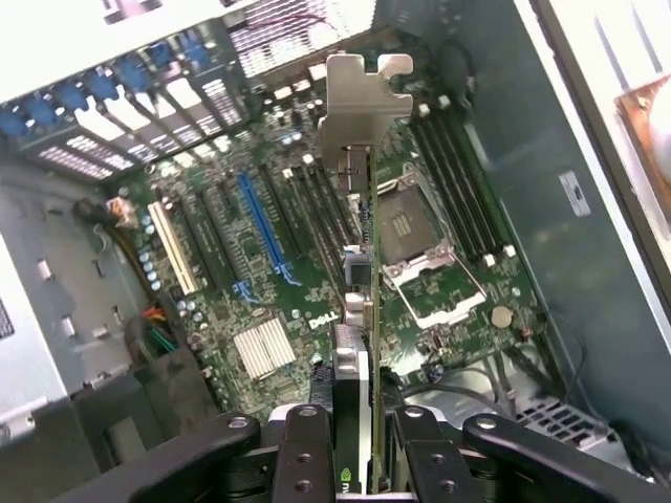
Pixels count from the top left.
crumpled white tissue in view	No.
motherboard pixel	315,261
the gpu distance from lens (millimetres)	153
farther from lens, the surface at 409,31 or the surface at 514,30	surface at 409,31
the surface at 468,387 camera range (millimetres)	387
